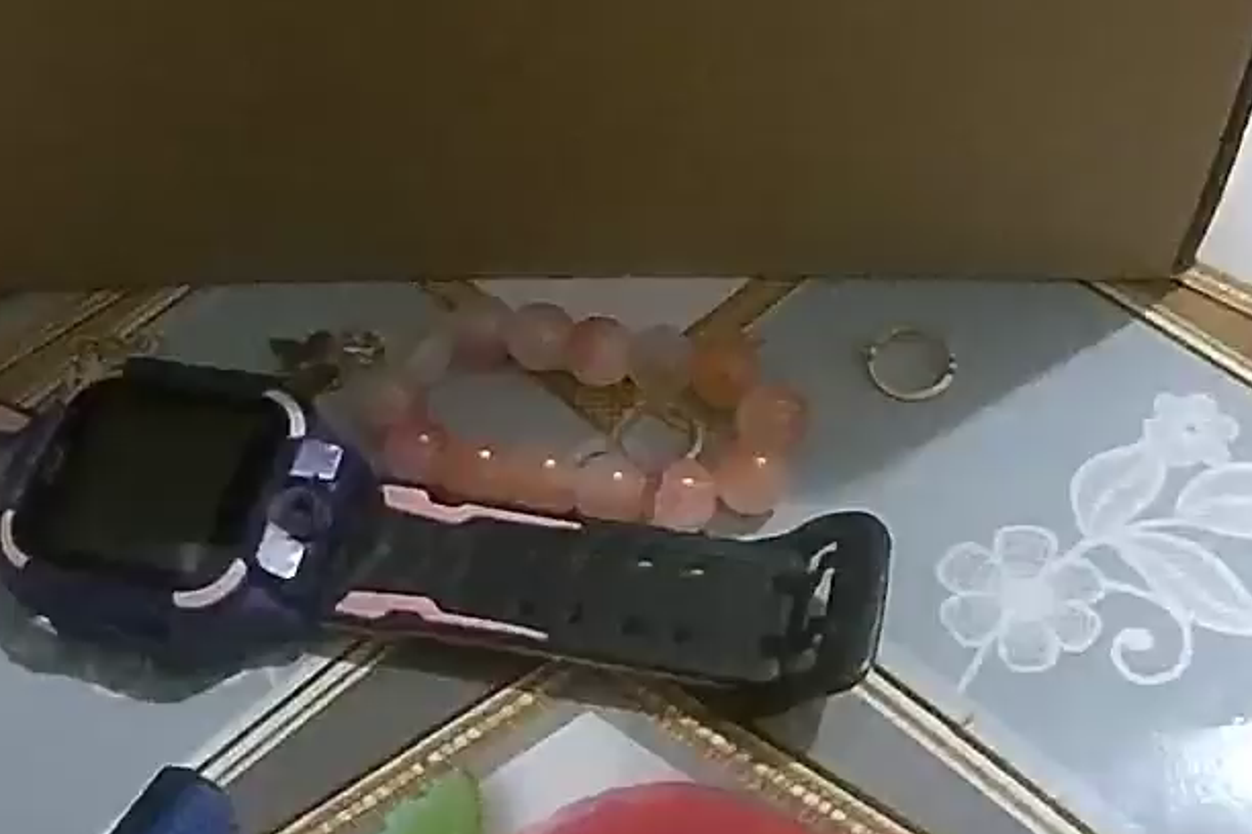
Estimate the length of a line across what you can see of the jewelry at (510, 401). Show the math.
Real size ~ 7.5 cm
Edges: (346, 378), (798, 443)
Size in the image = sqrt((798 - 346)**2 + (443 - 378)**2) = 457 px
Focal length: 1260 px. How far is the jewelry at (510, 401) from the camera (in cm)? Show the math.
Distance from the camera = focal length * real size / size in the image = 1260 * 7.5 / 457 = 20.7 cm
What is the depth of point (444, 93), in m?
0.176
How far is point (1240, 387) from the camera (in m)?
0.197
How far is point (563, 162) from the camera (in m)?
0.188
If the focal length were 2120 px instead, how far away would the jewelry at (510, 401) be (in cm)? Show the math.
Distance from the camera = focal length * real size / size in the image = 2120 * 7.5 / 457 = 34.8 cm
